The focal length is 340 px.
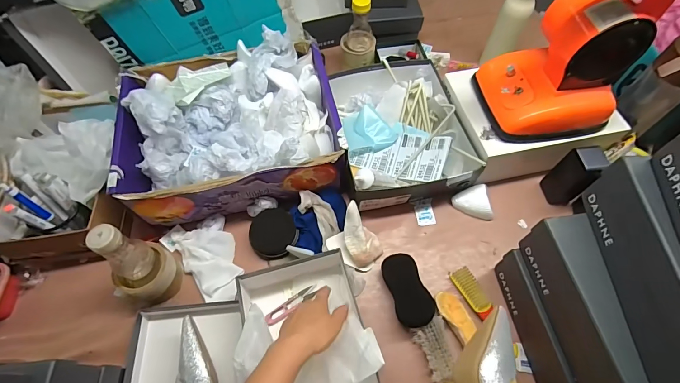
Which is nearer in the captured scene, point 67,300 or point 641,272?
point 641,272

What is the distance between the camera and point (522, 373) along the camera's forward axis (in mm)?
564

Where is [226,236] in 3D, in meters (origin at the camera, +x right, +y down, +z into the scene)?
(-0.218, 0.088, 0.661)

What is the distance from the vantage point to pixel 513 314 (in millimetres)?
585

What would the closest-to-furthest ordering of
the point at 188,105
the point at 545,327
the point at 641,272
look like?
1. the point at 641,272
2. the point at 545,327
3. the point at 188,105

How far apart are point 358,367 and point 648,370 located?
1.097 feet

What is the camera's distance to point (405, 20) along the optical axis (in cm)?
87.8

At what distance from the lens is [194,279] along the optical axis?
628 mm

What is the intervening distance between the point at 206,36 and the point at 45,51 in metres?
0.306

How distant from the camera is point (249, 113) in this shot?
63.2 cm

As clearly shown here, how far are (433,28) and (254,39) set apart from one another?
1.982 feet

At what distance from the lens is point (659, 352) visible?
0.369 meters

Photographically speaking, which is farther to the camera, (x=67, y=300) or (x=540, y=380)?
(x=67, y=300)

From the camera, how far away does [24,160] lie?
1.953ft

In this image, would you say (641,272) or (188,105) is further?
(188,105)

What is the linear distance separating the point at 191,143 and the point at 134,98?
0.395ft

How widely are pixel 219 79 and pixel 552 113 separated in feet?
2.118

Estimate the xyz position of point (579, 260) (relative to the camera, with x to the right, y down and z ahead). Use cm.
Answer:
(31.6, 9.0, 45.2)

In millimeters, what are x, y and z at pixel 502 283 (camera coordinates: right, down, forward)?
(290, 164, 612)

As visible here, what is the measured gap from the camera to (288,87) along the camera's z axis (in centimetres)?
68.7

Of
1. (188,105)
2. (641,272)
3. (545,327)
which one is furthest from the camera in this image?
(188,105)

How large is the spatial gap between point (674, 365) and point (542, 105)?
41.9 centimetres

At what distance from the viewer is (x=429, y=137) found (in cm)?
71.5
